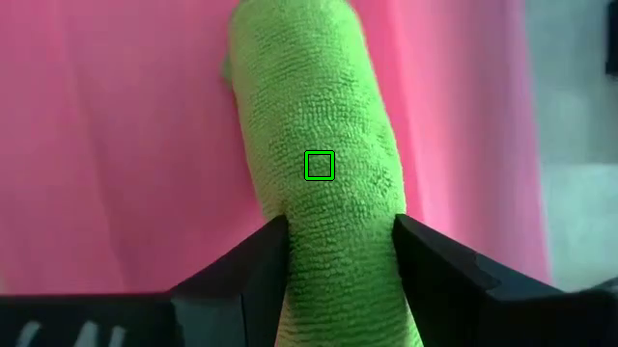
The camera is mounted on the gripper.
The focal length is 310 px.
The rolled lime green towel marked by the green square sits 1.0 inches from the gripper's fingertips.
